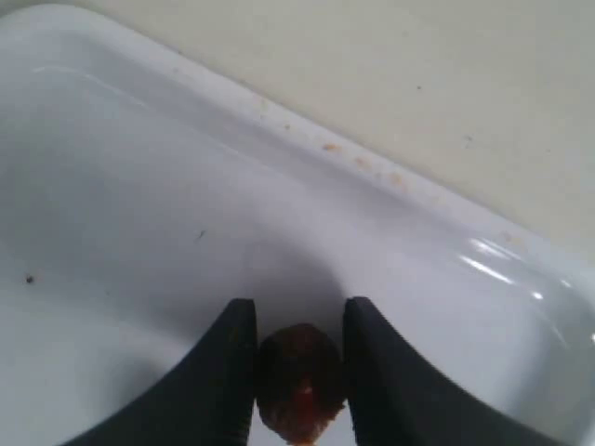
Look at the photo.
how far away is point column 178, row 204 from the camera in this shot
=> 131mm
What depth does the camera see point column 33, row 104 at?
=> 134mm
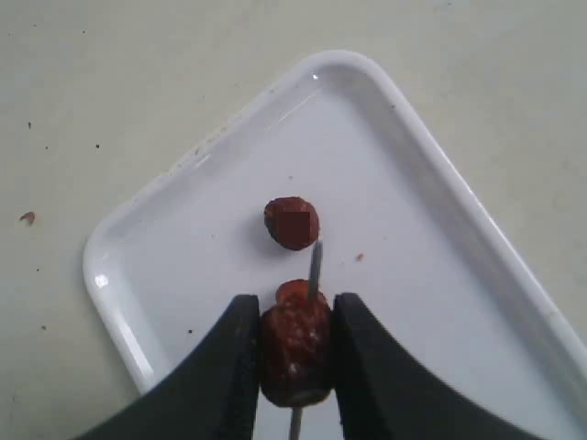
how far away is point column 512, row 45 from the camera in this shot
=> 190mm
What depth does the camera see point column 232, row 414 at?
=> 76mm
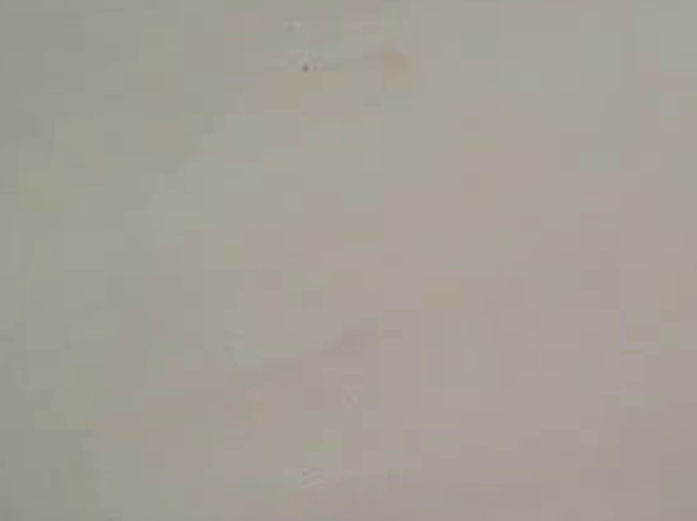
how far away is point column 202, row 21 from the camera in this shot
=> 239mm
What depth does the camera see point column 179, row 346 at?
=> 233mm
